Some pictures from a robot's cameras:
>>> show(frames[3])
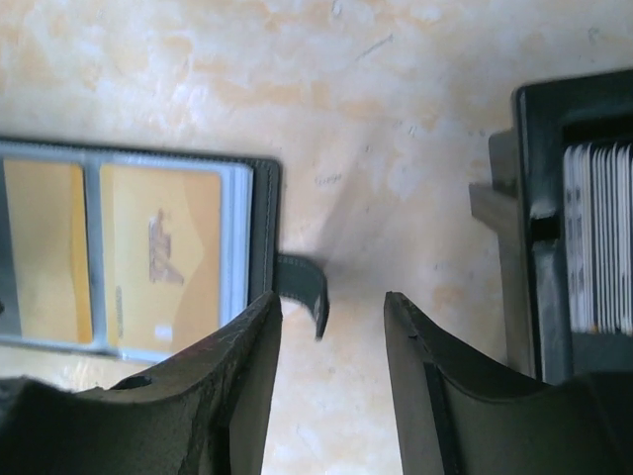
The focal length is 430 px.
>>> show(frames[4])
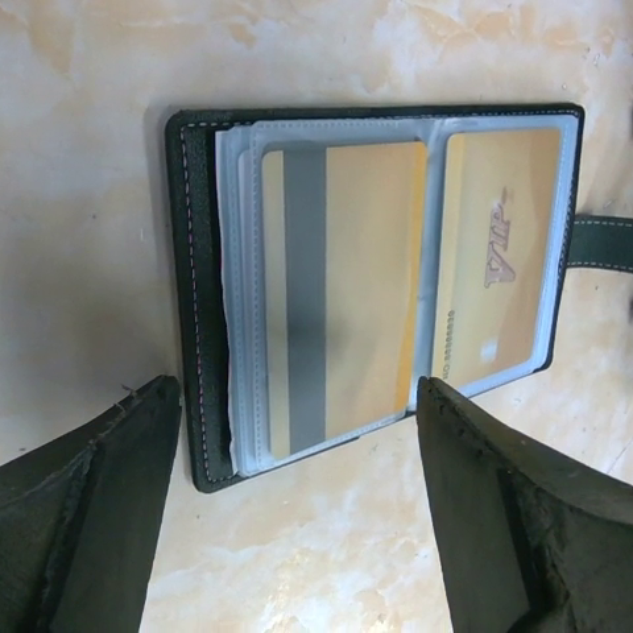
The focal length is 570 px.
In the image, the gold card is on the right.
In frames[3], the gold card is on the left.
